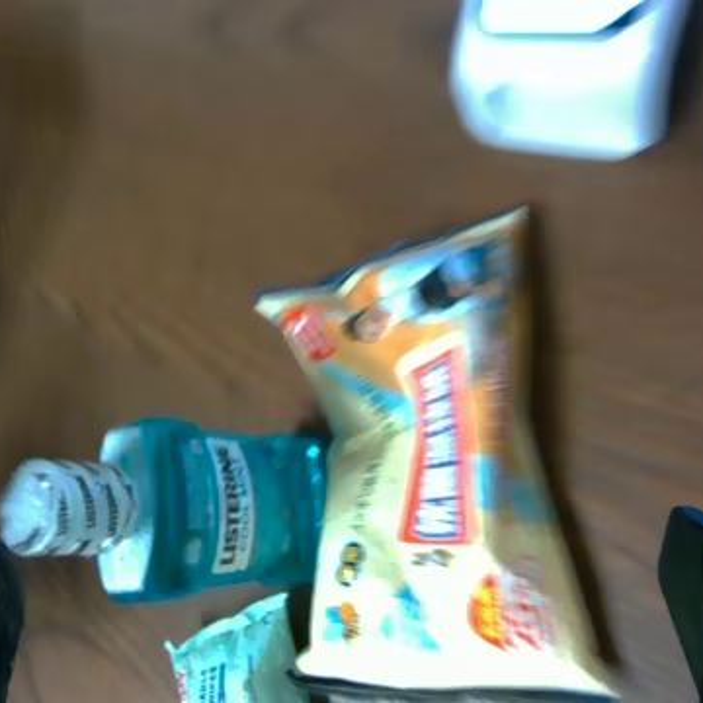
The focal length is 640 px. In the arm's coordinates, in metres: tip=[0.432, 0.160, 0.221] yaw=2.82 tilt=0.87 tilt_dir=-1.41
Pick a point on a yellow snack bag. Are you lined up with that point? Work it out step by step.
Yellow snack bag: at (450, 612)
Where the gripper would land if lowered vertically: (557, 567)
Offset right in the image ≈ -0.039 m
Offset up in the image ≈ -0.017 m
Image right, in the arm's axes = (cos(yaw), sin(yaw)) = (cos(2.82), sin(2.82)) = (-0.949, 0.316)
Image up, in the arm's axes = (-sin(yaw), cos(yaw)) = (-0.316, -0.949)
Move = offset right × image right + offset up × image up = -0.039 × (-0.949, 0.316) + (-0.017) × (-0.316, -0.949) = (0.042, 0.004) m
Target = tip + move = (0.432, 0.160) + (0.042, 0.004) = (0.474, 0.164) m
Distance to move = √(0.042² + 0.004²) = 0.042 m
Lined up (within 0.02 m)? 0.042 ≥ 0.02, so no
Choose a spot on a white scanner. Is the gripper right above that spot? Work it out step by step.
White scanner: at (563, 61)
Where the gripper would land if lowered vertically: (557, 567)
Offset right in the image ≈ 0.034 m
Offset up in the image ≈ 0.202 m
Image right, in the arm's axes = (cos(yaw), sin(yaw)) = (cos(2.82), sin(2.82)) = (-0.949, 0.316)
Image up, in the arm's axes = (-sin(yaw), cos(yaw)) = (-0.316, -0.949)
Move = offset right × image right + offset up × image up = 0.034 × (-0.949, 0.316) + 0.202 × (-0.316, -0.949) = (-0.096, -0.181) m
Target = tip + move = (0.432, 0.160) + (-0.096, -0.181) = (0.336, -0.021) m
Distance to move = √((-0.096)² + (-0.181)²) = 0.205 m
Lined up (within 0.02 m)? 0.205 ≥ 0.02, so no
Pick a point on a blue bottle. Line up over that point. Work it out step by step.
Blue bottle: at (223, 530)
Where the gripper would land if lowered vertically: (557, 567)
Offset right in the image ≈ -0.120 m
Offset up in the image ≈ 0.014 m
Image right, in the arm's axes = (cos(yaw), sin(yaw)) = (cos(2.82), sin(2.82)) = (-0.949, 0.316)
Image up, in the arm's axes = (-sin(yaw), cos(yaw)) = (-0.316, -0.949)
Move = offset right × image right + offset up × image up = -0.120 × (-0.949, 0.316) + 0.014 × (-0.316, -0.949) = (0.109, -0.051) m
Target = tip + move = (0.432, 0.160) + (0.109, -0.051) = (0.541, 0.109) m
Distance to move = √(0.109² + (-0.051)²) = 0.120 m
Lined up before moving (within 0.02 m)? 0.120 ≥ 0.02, so no
